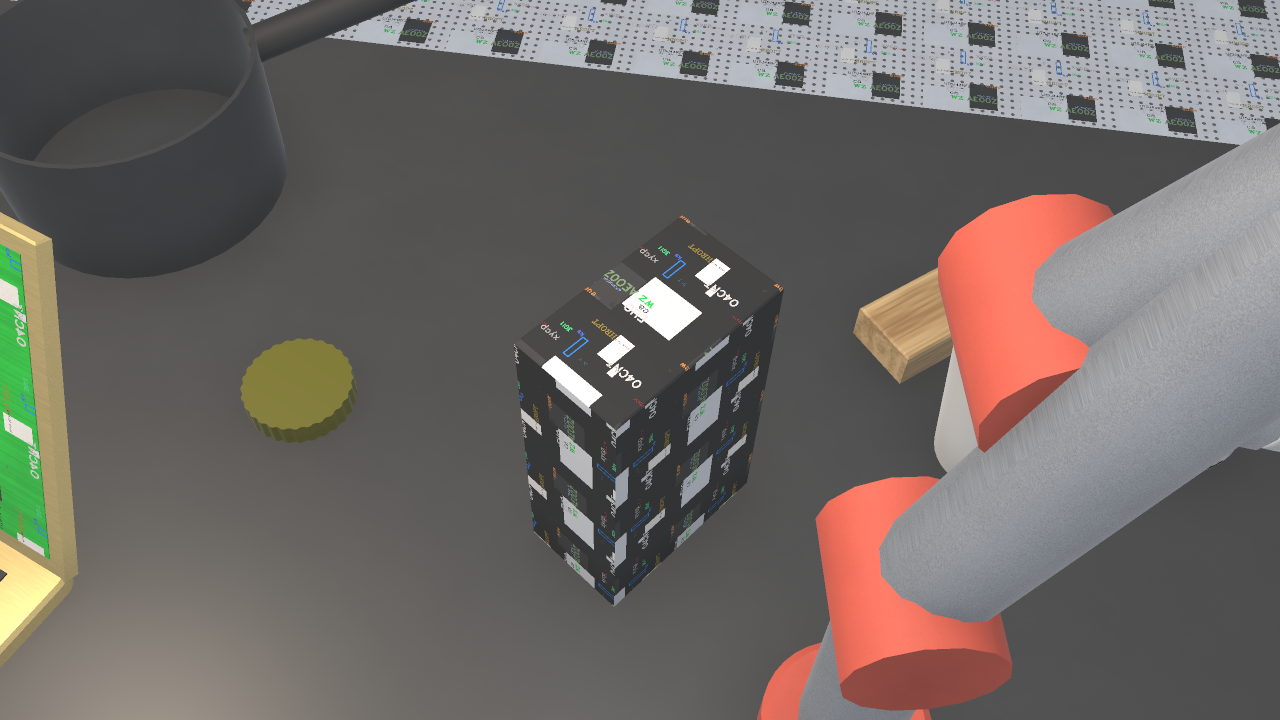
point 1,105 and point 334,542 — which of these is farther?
point 1,105

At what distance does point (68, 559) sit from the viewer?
1.919 ft

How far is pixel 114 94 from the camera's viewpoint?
0.80 m

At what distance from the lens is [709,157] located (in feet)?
2.58

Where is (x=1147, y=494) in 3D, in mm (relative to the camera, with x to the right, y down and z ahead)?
(138, 37, 325)

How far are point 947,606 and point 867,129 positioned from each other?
48.3 centimetres

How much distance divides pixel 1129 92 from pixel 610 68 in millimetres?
969

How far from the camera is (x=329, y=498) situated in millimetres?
633

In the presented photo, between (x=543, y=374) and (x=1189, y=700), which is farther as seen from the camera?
(x=1189, y=700)

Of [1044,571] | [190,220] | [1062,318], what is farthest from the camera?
[190,220]

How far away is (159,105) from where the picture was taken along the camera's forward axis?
797 mm

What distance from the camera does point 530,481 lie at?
57.8 centimetres

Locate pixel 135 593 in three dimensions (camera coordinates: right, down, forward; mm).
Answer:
(-253, 117, 599)

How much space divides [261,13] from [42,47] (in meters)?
1.67

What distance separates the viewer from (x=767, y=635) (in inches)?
23.38

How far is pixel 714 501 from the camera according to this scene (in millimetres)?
620

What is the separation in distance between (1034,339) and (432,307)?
0.44 m

